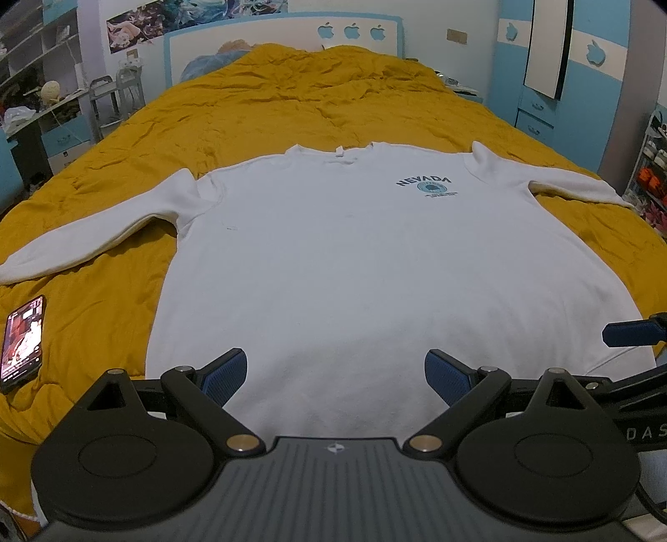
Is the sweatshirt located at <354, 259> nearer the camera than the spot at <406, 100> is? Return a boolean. True
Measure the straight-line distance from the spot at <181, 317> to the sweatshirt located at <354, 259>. Roughly 15.2 centimeters.
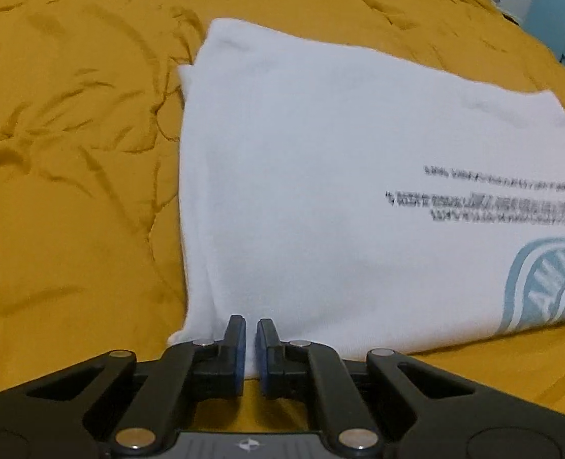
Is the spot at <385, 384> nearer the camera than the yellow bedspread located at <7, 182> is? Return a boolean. True
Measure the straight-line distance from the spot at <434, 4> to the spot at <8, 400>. Roughly 93.9 centimeters.
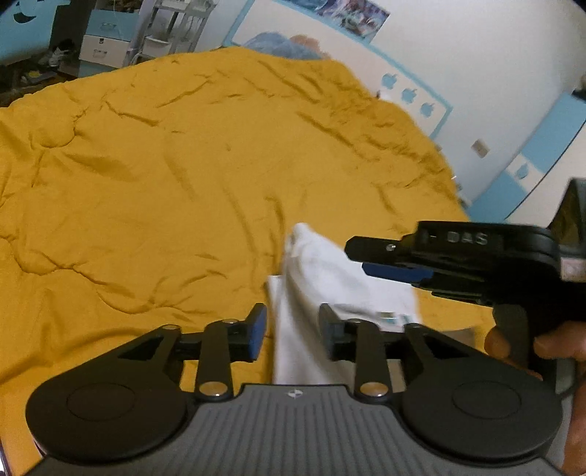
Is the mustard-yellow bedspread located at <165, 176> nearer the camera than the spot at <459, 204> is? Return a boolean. True
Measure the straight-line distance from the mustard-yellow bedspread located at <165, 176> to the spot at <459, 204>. Roughly 146.7 centimeters.
